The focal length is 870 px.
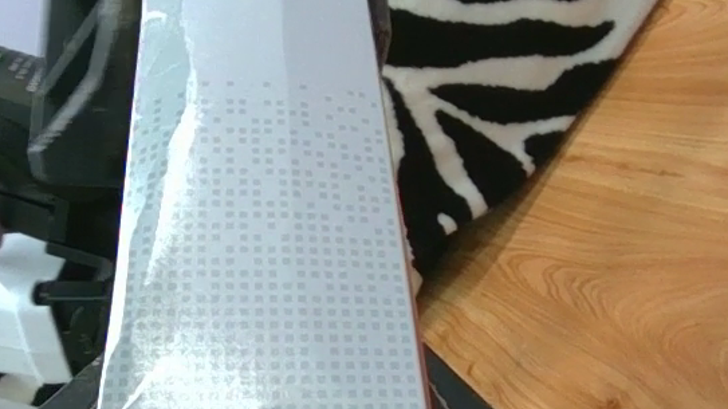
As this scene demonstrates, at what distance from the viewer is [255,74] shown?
0.139 metres

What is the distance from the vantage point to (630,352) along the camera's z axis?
47.0 cm

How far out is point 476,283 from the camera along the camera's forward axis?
0.630m

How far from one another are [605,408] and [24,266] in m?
0.301

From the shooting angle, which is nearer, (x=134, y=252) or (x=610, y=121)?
(x=134, y=252)

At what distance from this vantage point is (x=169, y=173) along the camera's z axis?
12.6cm

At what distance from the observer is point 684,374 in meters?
0.432

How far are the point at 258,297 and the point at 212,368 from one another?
0.012 metres

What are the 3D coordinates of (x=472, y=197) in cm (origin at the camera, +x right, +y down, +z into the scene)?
(7.5, -0.4, 62.7)

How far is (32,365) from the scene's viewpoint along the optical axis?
1.238 ft

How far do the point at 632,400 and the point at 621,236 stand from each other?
120 mm

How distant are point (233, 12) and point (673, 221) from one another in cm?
41.1

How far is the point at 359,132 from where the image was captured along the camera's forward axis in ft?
0.439

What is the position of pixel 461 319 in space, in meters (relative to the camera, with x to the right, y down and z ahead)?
(0.067, 0.082, 0.617)

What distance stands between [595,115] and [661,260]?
17.1 cm

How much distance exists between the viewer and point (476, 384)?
21.92 inches

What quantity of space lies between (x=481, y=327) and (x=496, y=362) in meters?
0.038

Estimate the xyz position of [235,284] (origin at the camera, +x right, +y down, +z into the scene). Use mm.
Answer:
(-17, 11, 115)

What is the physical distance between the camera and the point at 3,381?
0.460 metres
